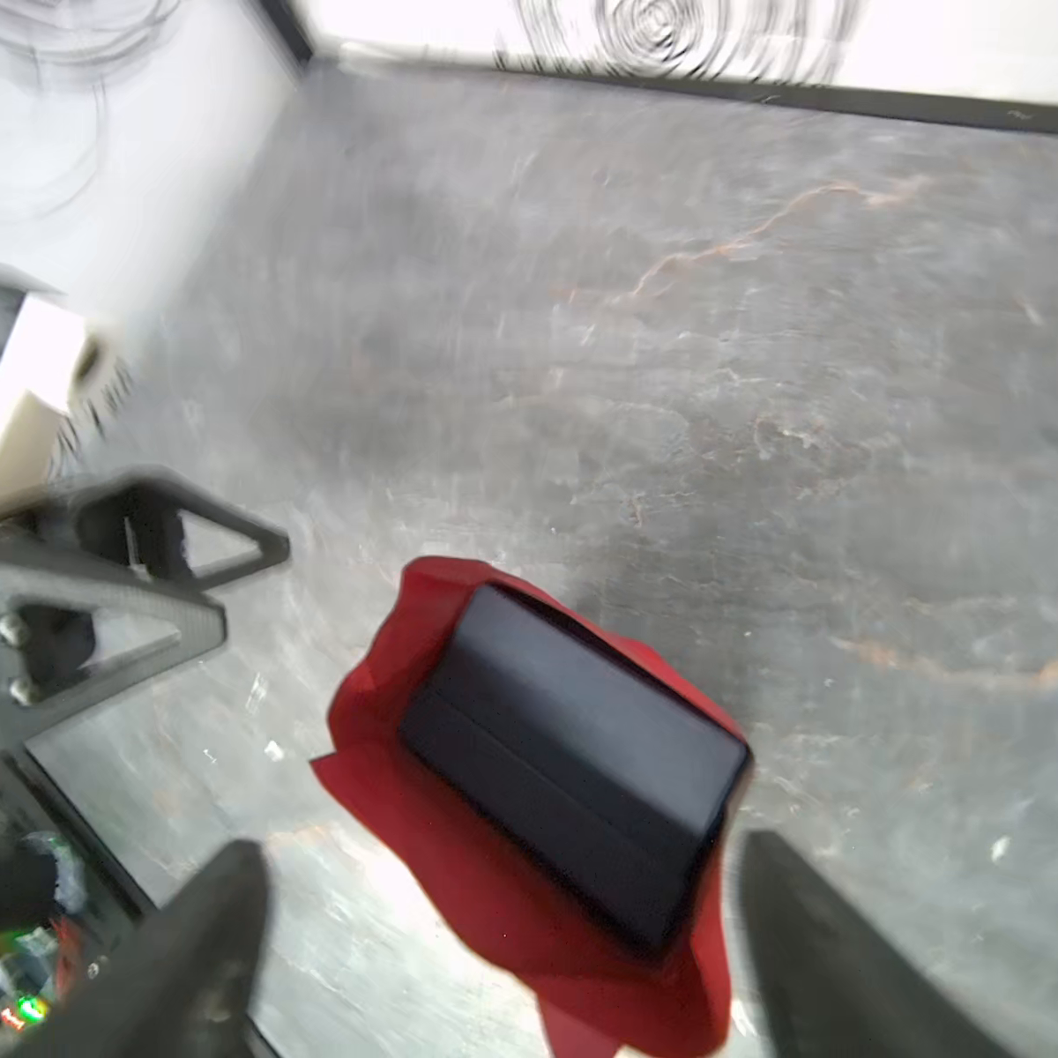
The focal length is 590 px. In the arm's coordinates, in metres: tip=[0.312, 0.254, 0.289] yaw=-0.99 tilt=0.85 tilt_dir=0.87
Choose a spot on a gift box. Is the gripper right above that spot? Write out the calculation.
Gift box: at (570, 769)
Where the gripper would land: (622, 800)
Error right in the image ≈ -0.019 m
Error up in the image ≈ 0.010 m
Image right, in the arm's axes = (cos(yaw), sin(yaw)) = (cos(-0.99), sin(-0.99)) = (0.549, -0.836)
Image up, in the arm's axes = (-sin(yaw), cos(yaw)) = (0.836, 0.549)
Move = error right × image right + error up × image up = -0.019 × (0.549, -0.836) + 0.010 × (0.836, 0.549) = (-0.002, 0.021) m
New position = tip + move = (0.312, 0.254) + (-0.002, 0.021) = (0.310, 0.275) m
Length of the move = √((-0.002)² + 0.021²) = 0.021 m
Lined up (within 0.02 m)? 0.021 ≥ 0.02, so no
